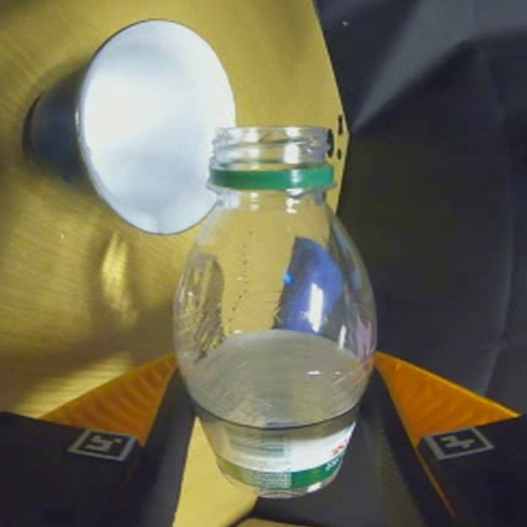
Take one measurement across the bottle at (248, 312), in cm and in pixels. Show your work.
Physical size ≈ 5.6 cm
Opposite edges: (175, 312), (374, 312)
Apparent size = 374 - 175 = 199 px
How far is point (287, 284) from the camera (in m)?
0.10
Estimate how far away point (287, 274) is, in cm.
9.8
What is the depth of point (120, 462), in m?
0.07
